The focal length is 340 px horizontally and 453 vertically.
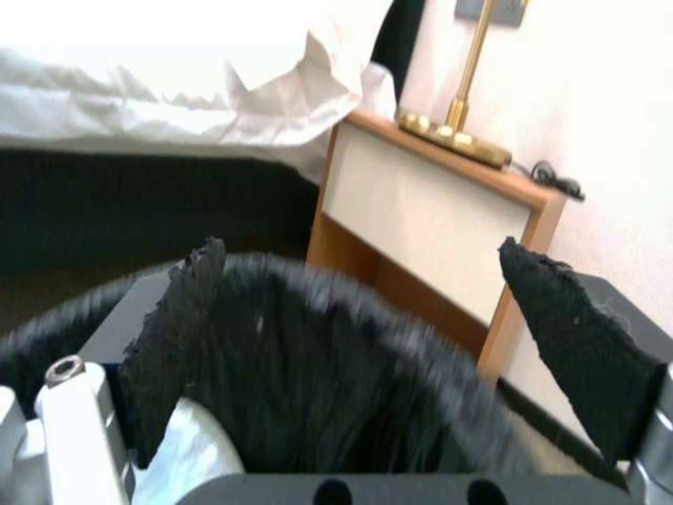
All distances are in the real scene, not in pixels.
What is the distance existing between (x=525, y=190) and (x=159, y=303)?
1.628 feet

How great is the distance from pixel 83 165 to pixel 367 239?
0.453m

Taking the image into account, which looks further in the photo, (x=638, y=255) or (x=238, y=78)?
(x=638, y=255)

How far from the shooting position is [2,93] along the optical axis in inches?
13.34

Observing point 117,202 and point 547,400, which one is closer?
point 117,202

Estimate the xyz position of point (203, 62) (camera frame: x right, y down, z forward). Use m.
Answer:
(-0.186, -0.201, 0.474)

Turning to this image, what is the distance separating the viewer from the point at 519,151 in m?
0.836

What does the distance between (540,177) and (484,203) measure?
34.3 centimetres

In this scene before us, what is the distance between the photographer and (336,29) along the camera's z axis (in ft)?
1.801

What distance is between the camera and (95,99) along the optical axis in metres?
0.396

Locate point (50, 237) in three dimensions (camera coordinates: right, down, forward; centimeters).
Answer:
(-41.3, -1.8, 48.7)

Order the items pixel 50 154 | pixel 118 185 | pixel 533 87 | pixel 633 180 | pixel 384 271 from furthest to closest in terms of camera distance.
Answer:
pixel 384 271 > pixel 533 87 > pixel 633 180 > pixel 118 185 > pixel 50 154

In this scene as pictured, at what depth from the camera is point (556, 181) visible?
0.693 metres

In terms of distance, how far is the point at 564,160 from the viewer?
78.0 centimetres

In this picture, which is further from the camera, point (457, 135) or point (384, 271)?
point (384, 271)

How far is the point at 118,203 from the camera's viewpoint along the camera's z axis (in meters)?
0.533

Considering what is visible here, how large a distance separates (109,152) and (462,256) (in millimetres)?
536

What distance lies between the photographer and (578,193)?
64.6 centimetres

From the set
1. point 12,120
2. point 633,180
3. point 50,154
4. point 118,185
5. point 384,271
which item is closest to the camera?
point 12,120

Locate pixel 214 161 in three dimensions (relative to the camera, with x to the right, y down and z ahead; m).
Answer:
(-0.222, -0.125, 0.615)

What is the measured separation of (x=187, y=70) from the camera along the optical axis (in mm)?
462

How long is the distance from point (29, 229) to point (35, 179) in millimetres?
58

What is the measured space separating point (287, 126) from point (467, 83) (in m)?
0.340
